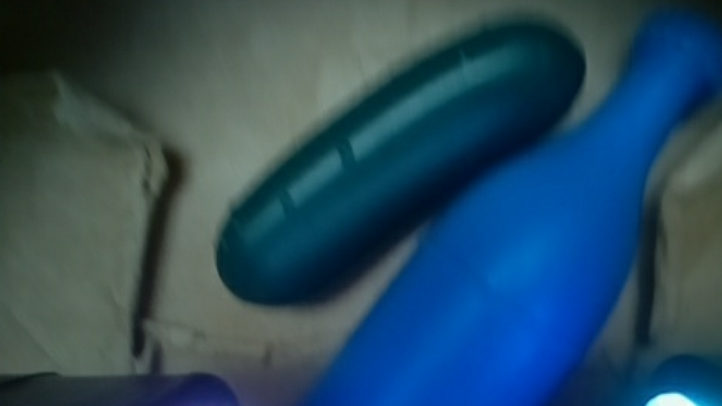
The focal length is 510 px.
How wide should I open the fingers to get around the dark teal capsule?
2.2 centimeters
Let me know the length of the dark teal capsule.
7.1 centimeters
please estimate depth for the dark teal capsule
8.1 centimeters
Report the point-to-point distance between the blue bottle at (480, 333) and the dark teal capsule at (399, 156).
3.0 centimeters
